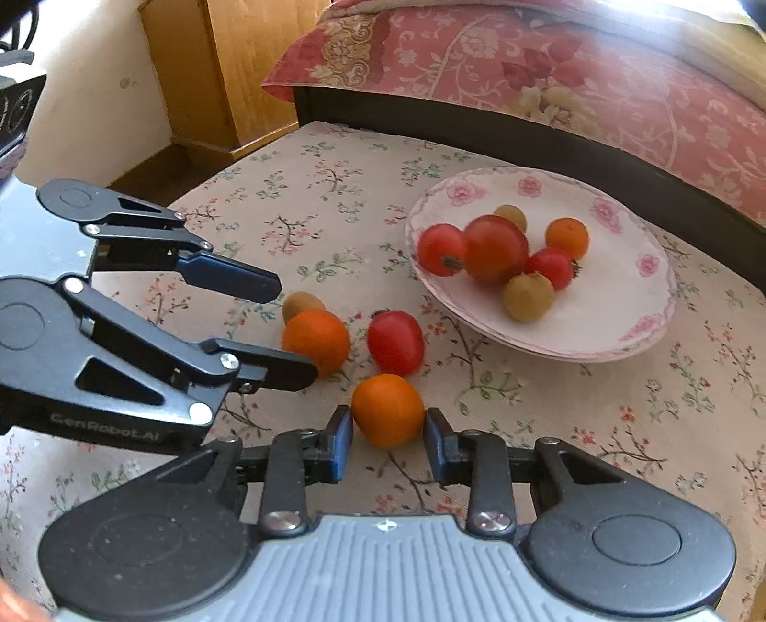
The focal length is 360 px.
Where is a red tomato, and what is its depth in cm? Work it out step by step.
Pixel: (395, 335)
Edge pixels: (367, 343), (423, 343)
Size in pixels = 423 - 367 = 56 px
Physical size ≈ 2.9 cm
Depth = focal length * physical size / size in pixels = 360 * 2.9 / 56 = 18.6 cm
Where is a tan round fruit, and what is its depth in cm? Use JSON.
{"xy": [527, 294], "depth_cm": 18.2}
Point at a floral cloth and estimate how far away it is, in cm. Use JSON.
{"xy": [315, 208], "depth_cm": 29.3}
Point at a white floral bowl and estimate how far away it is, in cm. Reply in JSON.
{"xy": [618, 307], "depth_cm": 19.3}
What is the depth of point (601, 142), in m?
0.245
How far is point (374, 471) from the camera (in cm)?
16.1
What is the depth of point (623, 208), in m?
0.219
